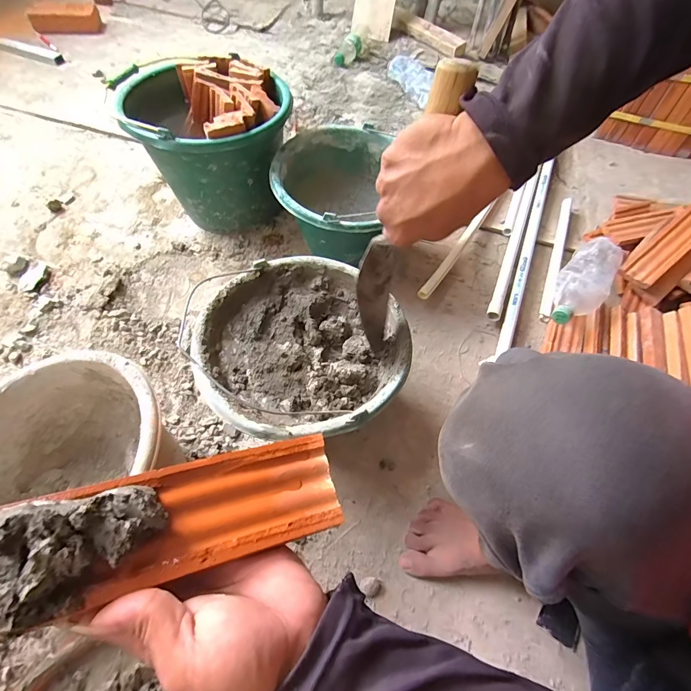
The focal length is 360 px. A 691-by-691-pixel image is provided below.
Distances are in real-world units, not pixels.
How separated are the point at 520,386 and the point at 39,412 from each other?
53.9 centimetres

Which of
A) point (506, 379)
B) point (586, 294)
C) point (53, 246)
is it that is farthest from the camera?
point (53, 246)

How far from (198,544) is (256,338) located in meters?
0.314

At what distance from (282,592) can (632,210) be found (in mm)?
1027

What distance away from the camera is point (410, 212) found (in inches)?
11.23

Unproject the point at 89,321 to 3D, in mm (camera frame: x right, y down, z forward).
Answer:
(-467, -44, 654)

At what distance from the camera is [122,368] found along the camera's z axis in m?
0.403

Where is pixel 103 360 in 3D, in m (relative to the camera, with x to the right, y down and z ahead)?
(-0.277, 0.017, 0.410)

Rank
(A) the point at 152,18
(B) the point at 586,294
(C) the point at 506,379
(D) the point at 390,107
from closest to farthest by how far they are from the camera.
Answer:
(C) the point at 506,379, (B) the point at 586,294, (D) the point at 390,107, (A) the point at 152,18

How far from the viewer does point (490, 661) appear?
1.472ft

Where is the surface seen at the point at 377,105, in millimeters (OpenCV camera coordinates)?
(99, -740, 1102)

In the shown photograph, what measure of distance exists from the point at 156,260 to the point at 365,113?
0.763m

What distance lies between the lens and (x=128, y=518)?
0.194 meters

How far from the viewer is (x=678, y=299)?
0.719 m

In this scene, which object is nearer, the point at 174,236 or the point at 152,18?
the point at 174,236

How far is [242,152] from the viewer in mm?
614

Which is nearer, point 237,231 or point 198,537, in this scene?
point 198,537

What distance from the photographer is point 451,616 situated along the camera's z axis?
471 millimetres

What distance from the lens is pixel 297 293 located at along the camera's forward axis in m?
0.529

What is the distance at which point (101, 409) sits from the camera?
0.483 meters

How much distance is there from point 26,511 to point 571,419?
264mm

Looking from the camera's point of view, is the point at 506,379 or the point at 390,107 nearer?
the point at 506,379

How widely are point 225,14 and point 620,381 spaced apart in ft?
5.936
